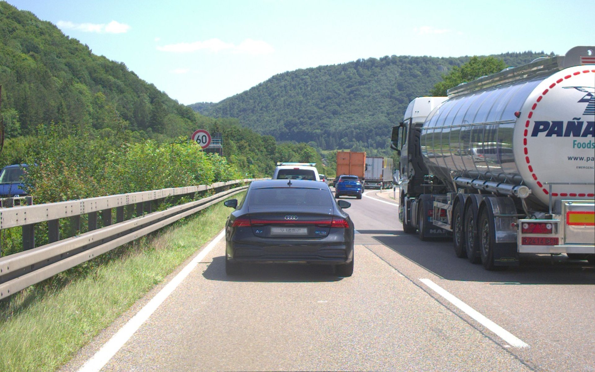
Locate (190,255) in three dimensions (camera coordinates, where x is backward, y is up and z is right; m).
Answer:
(-18.47, -1.26, -1.84)

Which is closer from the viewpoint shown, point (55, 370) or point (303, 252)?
point (55, 370)

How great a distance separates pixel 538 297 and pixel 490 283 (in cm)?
180

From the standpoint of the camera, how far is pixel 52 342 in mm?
8557

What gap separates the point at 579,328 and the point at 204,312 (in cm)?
393

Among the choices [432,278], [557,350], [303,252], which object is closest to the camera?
[557,350]

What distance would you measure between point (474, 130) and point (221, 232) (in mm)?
8082

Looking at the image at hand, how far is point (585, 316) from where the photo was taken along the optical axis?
11.4 metres

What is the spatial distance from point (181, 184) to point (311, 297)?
50.0 feet

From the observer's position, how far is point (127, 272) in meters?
13.7

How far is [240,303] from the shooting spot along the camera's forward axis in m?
12.2

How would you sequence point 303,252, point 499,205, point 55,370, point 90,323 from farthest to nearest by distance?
1. point 499,205
2. point 303,252
3. point 90,323
4. point 55,370

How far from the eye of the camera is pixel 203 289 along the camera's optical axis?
44.5 feet

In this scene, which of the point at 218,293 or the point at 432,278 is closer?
the point at 218,293

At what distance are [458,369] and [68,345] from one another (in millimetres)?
3193

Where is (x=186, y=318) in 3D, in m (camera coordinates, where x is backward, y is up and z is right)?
(-10.99, -1.40, -1.13)

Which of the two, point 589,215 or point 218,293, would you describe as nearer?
point 218,293

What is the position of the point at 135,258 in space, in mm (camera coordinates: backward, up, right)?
(-16108, -1145, -2433)

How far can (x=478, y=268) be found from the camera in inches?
670

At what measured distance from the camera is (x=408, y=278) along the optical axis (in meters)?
15.4

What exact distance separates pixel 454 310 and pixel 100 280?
13.4 ft

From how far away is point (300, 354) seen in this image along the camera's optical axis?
8771mm

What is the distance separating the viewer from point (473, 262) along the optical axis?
1842cm
